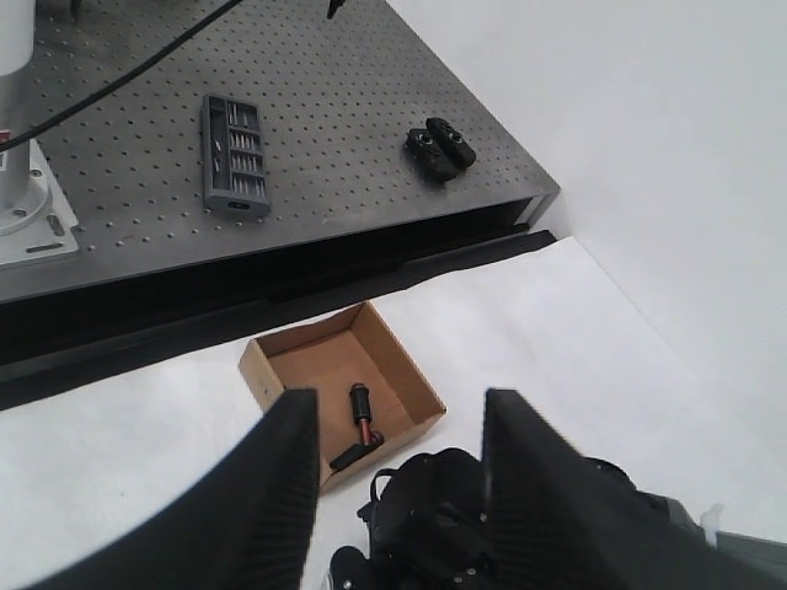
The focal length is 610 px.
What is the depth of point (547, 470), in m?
0.085
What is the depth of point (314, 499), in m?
0.114
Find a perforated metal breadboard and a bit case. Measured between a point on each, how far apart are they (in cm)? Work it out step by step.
Perforated metal breadboard: at (321, 137), depth ≈ 79.7 cm
Bit case: at (231, 153), depth ≈ 67.4 cm
Offset across the image ≈ 9.6 cm
Depth offset = 79.7 − 67.4 = 12.3 cm
Total distance = √(offset across the image² + depth offset²) = √(9.6² + 12.3²) = 15.6 cm
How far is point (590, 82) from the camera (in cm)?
90.6
